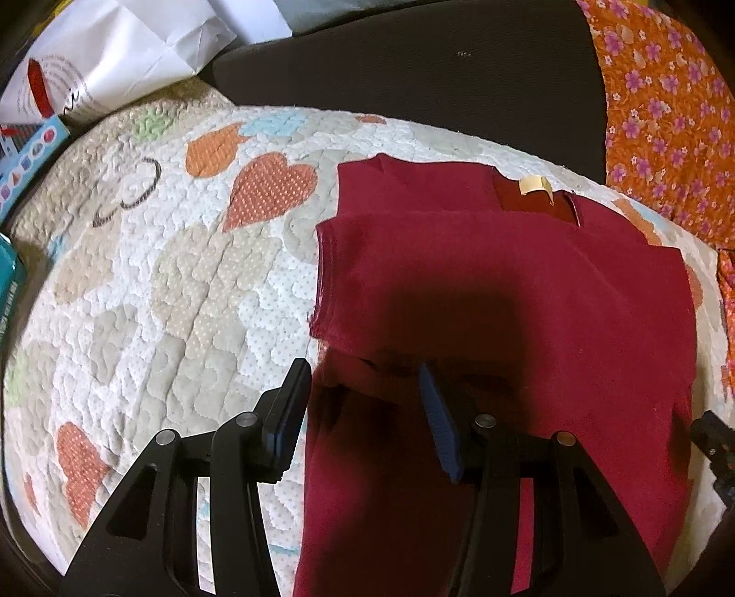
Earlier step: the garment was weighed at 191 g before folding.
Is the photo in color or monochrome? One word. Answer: Color
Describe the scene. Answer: A dark red garment, partly folded over, lies on a pale quilt with heart shapes on it. Black gripper fingers reach in from the bottom, and there is a dark surface and an orange floral fabric at the top. A white bag and other items sit along the left side.
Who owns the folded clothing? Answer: The photo can't show who it belongs to.
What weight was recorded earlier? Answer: 191 g
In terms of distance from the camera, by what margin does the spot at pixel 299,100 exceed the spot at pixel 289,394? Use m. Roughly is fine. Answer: About 0.24 m
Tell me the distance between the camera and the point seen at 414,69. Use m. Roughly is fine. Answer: About 0.26 m
